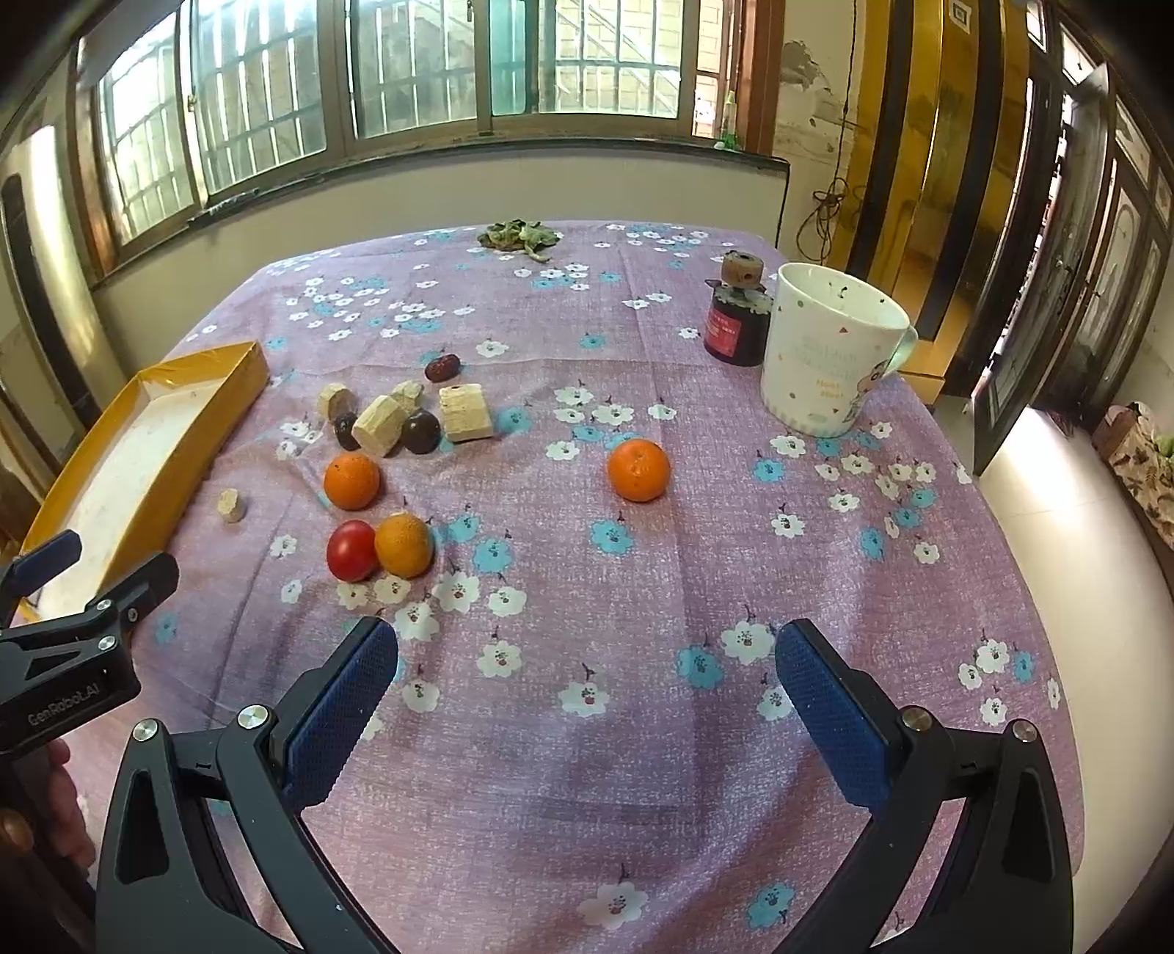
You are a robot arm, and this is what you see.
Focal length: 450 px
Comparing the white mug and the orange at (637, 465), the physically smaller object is the orange.
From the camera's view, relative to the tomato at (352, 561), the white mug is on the right.
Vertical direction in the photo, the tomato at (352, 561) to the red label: up.
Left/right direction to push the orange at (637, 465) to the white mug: right.
